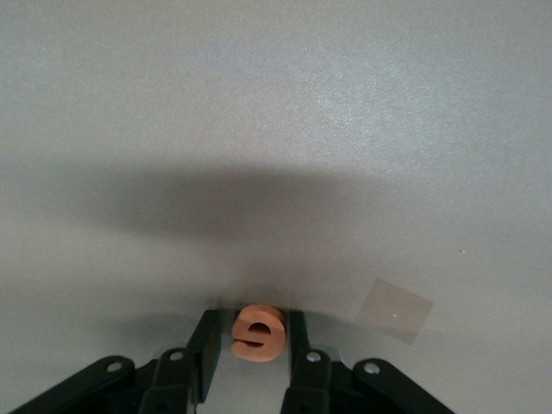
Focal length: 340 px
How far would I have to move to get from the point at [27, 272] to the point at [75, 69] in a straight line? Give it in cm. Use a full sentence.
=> The Euclidean distance from the point at [27, 272] to the point at [75, 69] measures 10.0 cm.
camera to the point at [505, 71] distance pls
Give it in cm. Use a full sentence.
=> The range from the camera to the point at [505, 71] is 13.7 cm.
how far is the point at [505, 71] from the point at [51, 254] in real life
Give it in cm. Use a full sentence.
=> The 3D distance between the point at [51, 254] and the point at [505, 71] comes to 22.0 cm.
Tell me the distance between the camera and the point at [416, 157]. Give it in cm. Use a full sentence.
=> The range from the camera to the point at [416, 157] is 14.4 cm.
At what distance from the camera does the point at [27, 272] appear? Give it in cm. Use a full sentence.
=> The point at [27, 272] lies at roughly 16.2 cm from the camera.
